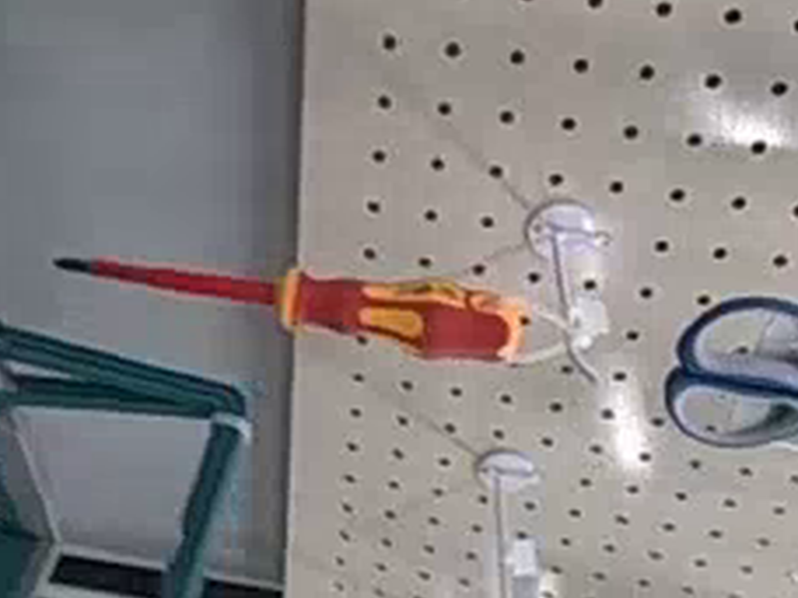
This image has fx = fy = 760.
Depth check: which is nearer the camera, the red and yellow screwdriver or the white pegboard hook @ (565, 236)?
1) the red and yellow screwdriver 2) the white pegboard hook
1
